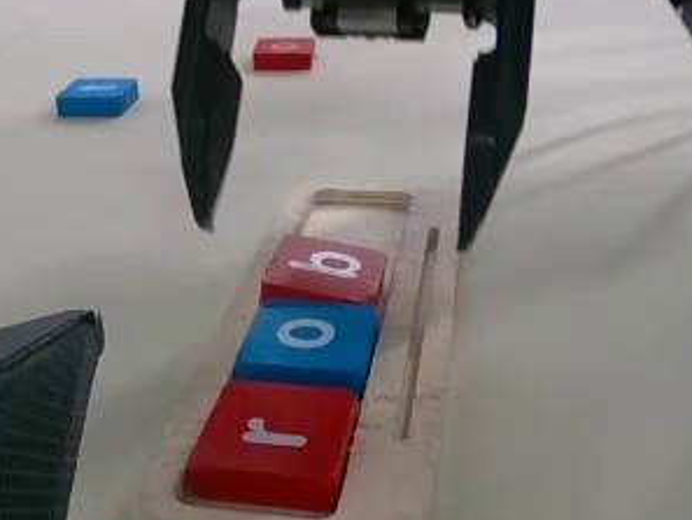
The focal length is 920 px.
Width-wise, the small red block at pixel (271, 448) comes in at 3.0 cm.
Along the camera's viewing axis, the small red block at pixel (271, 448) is 18.3 cm out.
